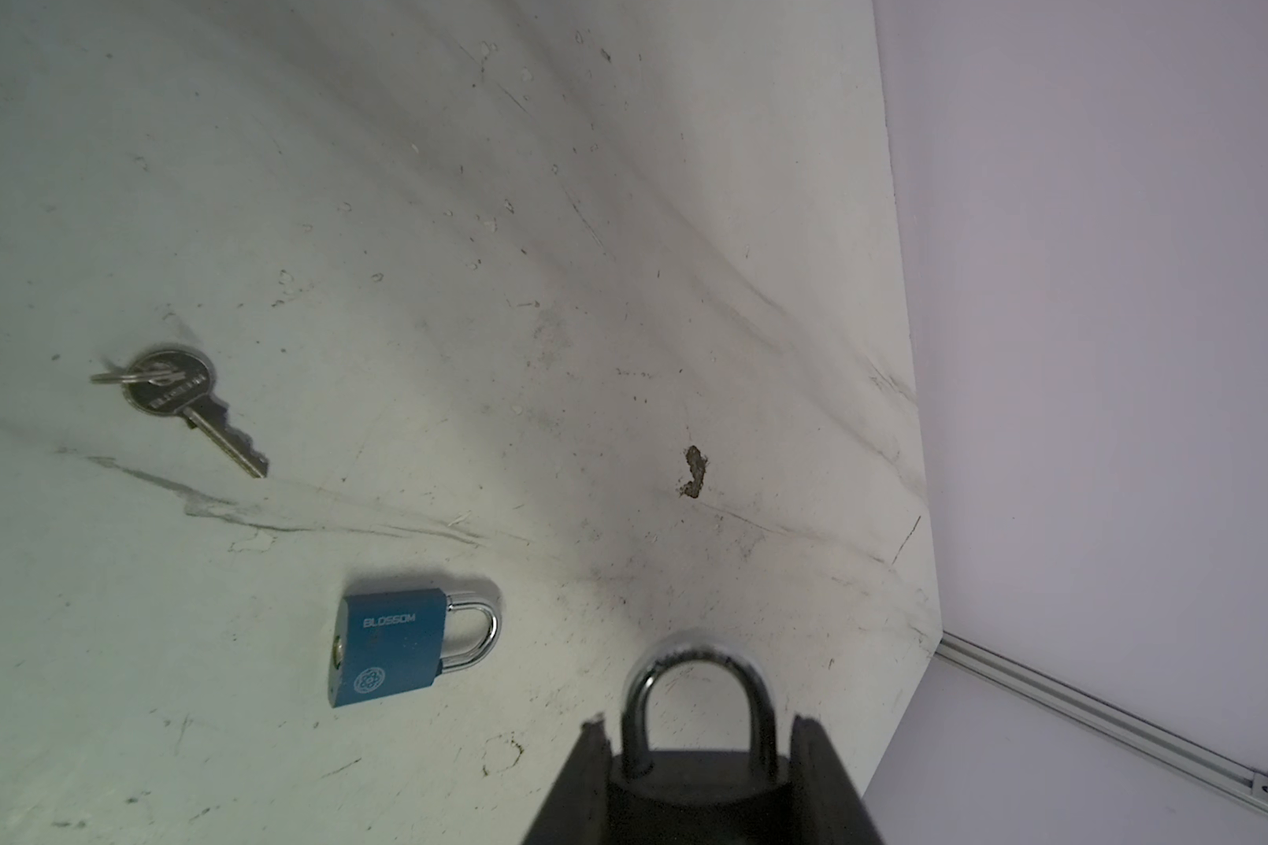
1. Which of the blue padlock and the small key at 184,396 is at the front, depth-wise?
The small key
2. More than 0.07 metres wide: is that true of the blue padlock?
No
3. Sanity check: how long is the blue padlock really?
0.066 metres
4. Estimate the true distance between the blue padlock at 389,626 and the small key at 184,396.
0.094 metres
